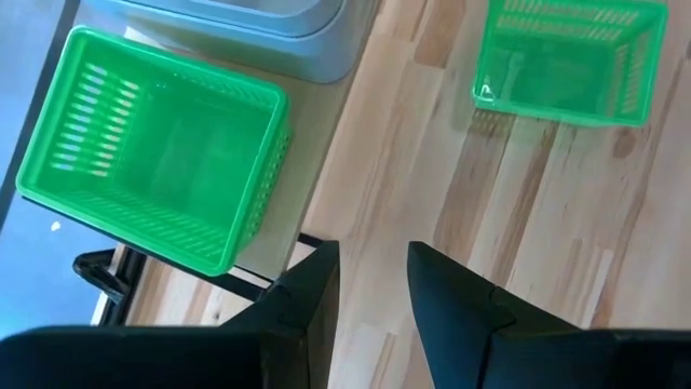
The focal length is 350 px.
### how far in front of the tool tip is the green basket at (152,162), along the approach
approx. 167 millimeters

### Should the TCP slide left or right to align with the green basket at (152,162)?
left

